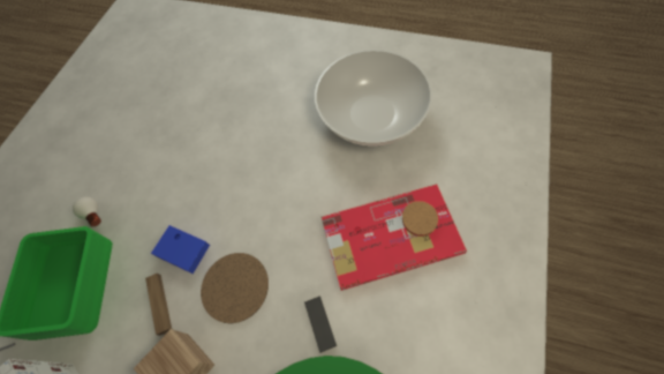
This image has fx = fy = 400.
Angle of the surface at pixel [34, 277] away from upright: 0 degrees
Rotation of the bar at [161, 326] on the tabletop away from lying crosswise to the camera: 67 degrees
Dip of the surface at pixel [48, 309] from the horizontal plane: 0 degrees
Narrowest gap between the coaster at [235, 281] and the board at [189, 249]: 1.9 centimeters
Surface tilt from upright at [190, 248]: 90 degrees
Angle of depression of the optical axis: 64 degrees
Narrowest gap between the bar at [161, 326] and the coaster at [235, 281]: 4.8 centimeters
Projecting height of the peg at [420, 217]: 0.9 centimeters
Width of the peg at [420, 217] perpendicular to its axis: 5.2 centimeters
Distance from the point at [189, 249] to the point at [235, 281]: 8.3 centimeters
